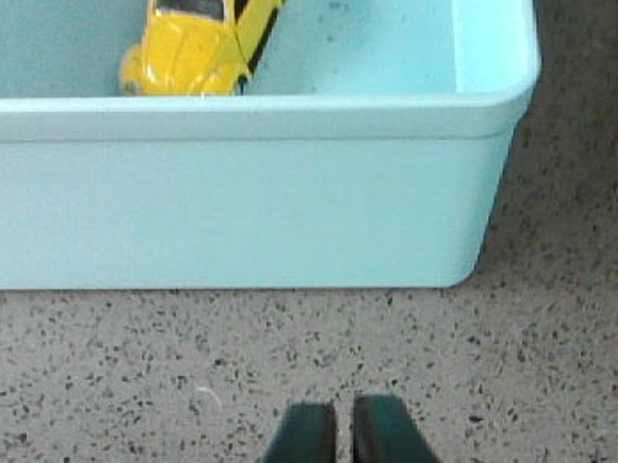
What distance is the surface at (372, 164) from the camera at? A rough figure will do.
23 centimetres

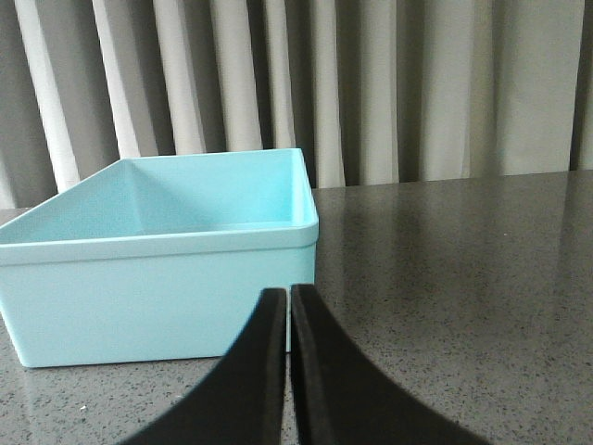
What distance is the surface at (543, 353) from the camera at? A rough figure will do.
32 centimetres

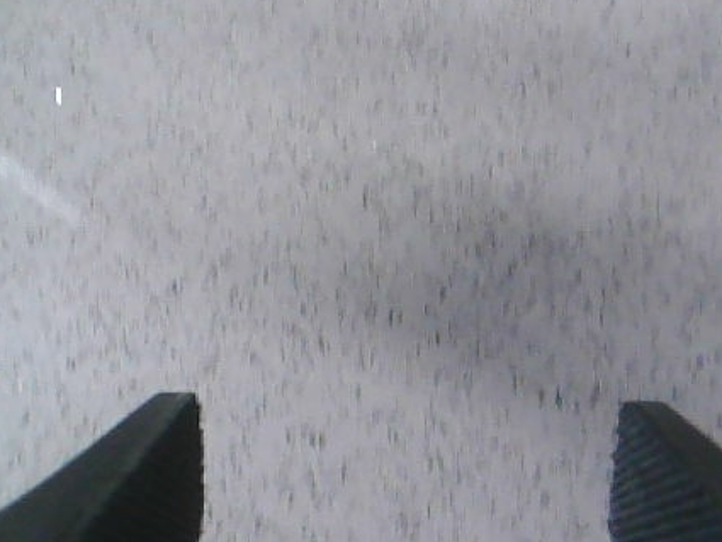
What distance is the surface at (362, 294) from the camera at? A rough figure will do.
31 centimetres

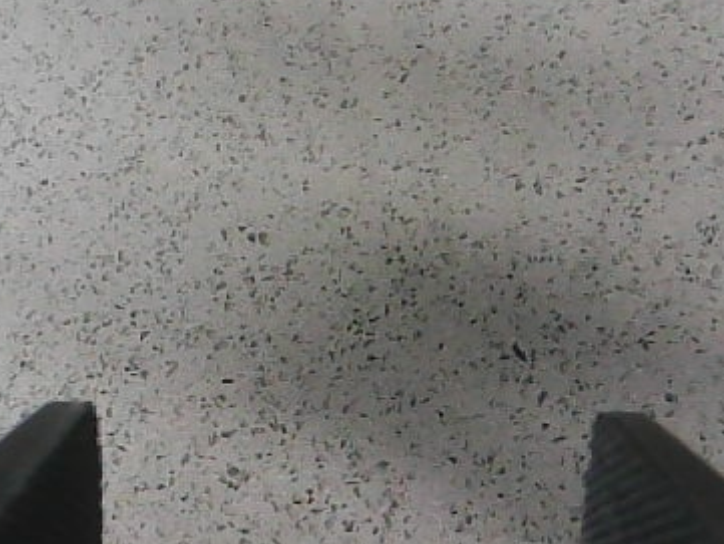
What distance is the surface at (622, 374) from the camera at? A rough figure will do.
26 centimetres

